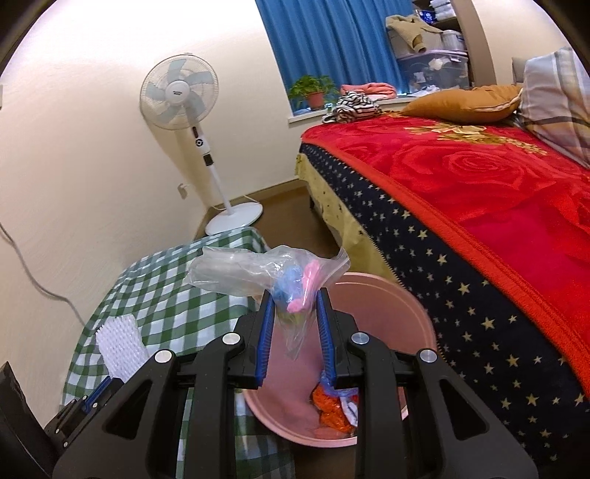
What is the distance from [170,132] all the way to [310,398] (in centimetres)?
156.0

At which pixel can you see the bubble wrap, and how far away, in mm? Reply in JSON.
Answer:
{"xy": [120, 346], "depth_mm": 176}

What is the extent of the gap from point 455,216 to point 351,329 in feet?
0.59

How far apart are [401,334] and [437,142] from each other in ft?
1.17

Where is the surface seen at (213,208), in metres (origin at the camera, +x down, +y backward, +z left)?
(-0.246, -1.567, 0.590)

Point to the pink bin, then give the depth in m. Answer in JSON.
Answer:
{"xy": [372, 299], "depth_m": 0.328}

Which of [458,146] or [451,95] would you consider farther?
[451,95]

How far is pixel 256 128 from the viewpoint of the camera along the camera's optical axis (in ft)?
4.39

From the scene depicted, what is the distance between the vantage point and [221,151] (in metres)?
1.37

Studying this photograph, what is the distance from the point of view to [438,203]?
20.9 cm

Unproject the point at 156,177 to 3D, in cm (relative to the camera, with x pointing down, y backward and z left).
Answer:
(-32.5, -95.8, 69.5)

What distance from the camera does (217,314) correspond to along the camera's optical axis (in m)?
0.33

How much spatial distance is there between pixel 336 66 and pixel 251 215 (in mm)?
1648

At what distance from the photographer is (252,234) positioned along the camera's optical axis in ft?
1.72

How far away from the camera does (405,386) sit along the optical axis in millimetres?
64

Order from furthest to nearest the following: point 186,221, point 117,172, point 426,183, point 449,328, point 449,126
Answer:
1. point 186,221
2. point 117,172
3. point 449,126
4. point 426,183
5. point 449,328

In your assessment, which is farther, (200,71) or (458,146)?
(200,71)

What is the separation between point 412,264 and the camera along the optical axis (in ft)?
0.80

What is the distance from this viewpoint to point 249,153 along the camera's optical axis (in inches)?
55.93

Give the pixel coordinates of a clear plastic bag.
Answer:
(258, 273)
